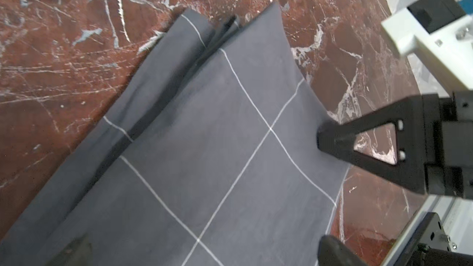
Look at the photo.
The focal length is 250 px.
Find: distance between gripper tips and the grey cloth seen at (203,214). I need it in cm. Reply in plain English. Straight-line range from the fingertips to the grey cloth seen at (203,214): 7.7 cm.
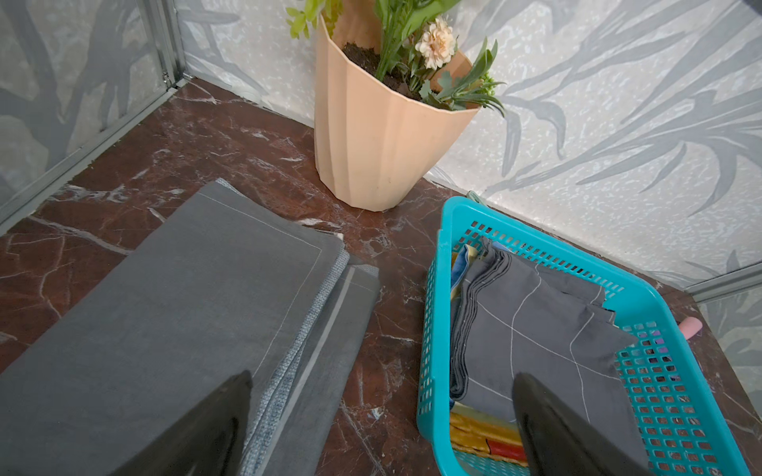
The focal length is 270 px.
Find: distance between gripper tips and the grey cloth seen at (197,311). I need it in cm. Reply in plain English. Straight-line range from the fingertips to the grey cloth seen at (197,311): 22.8 cm.
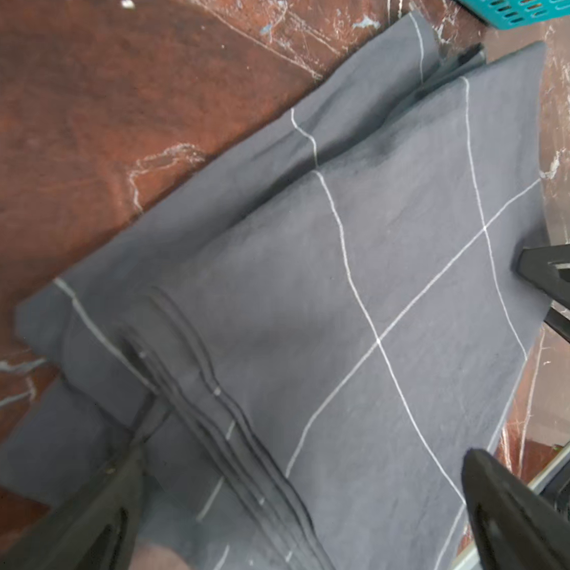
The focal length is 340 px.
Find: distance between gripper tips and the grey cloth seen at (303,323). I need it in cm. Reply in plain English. Straight-line range from the fingertips to the grey cloth seen at (303,323): 4.7 cm.
